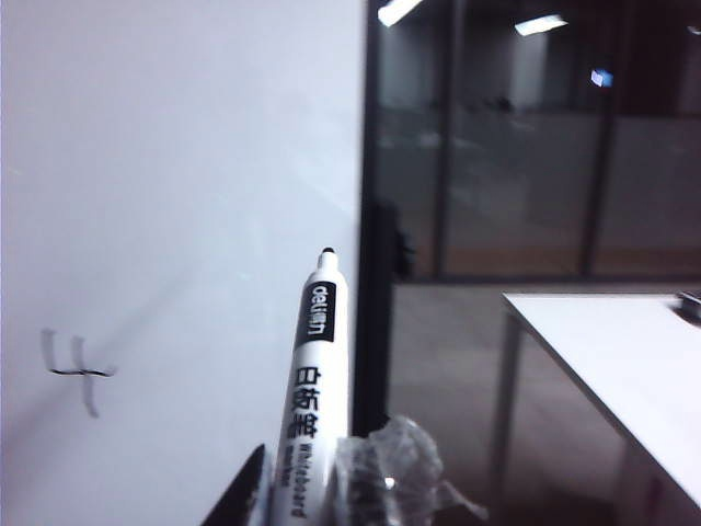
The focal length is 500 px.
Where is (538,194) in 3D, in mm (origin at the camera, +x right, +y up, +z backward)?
(1099, 405, -3024)

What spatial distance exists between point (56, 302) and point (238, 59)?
0.27 metres

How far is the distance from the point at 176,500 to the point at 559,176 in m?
2.94

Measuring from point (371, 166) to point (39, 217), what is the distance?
29.0 centimetres

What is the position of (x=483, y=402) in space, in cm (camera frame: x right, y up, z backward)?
(51.3, -57.2, -202.1)

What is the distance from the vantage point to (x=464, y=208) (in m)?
3.01

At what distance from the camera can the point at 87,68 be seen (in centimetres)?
40.1

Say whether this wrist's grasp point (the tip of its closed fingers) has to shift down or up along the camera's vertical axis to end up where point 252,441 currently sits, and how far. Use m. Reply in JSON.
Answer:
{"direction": "down", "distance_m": 0.157}

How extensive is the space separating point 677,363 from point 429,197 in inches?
79.76

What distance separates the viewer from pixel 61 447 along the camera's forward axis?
499 mm

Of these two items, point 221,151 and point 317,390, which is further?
point 221,151

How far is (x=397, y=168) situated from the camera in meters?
2.89

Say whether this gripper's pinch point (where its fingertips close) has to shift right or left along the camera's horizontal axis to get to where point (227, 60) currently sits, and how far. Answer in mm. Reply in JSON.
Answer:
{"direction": "left", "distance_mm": 99}

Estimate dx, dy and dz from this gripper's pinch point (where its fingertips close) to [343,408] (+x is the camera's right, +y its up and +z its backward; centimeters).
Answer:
(0.6, 0.4, -1.7)

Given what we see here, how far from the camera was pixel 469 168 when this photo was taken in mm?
2937

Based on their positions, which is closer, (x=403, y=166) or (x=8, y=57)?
(x=8, y=57)

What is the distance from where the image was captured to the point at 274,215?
1.528 ft

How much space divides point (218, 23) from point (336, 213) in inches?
7.38

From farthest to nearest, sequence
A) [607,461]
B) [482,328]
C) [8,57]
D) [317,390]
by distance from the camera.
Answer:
[482,328], [607,461], [8,57], [317,390]

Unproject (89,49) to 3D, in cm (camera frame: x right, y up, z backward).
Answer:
(-21.2, 16.8, -39.6)

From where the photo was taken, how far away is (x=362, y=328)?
0.51 m

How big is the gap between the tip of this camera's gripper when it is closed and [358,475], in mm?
14

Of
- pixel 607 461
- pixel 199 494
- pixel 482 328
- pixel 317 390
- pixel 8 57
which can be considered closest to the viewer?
pixel 317 390

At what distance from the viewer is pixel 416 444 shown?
0.10 metres

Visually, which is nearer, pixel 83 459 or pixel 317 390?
pixel 317 390

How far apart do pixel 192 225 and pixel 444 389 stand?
5.980ft

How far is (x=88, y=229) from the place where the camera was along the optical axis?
0.44 metres
